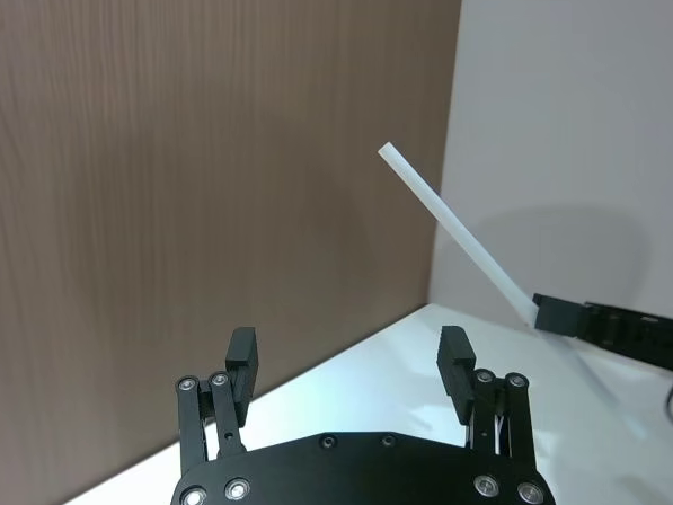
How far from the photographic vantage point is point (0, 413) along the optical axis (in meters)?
0.332

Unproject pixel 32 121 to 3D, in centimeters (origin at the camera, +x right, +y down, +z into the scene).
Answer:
(-21.3, -9.2, 30.6)

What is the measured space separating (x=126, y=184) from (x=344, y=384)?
379mm

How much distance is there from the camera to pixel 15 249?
0.315m

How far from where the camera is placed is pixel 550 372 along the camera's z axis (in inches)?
26.37

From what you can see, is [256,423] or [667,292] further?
[667,292]

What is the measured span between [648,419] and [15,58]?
0.762 m

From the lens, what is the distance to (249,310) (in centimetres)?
51.4

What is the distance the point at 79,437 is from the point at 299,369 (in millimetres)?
289

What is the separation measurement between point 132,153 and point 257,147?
13.6 cm

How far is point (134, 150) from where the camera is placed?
1.202ft

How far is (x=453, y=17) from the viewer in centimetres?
71.8

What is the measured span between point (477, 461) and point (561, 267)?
0.684m

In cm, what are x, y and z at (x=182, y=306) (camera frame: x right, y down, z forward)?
(-15.3, 5.3, 43.9)

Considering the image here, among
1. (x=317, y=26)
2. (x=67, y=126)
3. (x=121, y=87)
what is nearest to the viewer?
(x=67, y=126)

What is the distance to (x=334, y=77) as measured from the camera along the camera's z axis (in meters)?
0.534

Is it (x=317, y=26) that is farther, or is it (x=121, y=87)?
(x=317, y=26)

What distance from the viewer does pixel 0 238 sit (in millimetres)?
307

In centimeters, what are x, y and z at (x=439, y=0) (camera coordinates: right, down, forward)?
(15.7, -38.6, 67.4)

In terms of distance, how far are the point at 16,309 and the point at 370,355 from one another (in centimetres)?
47.3

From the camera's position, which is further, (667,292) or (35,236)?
(667,292)

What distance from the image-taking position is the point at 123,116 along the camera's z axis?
353mm

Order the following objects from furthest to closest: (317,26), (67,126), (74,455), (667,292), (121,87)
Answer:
(667,292), (317,26), (74,455), (121,87), (67,126)
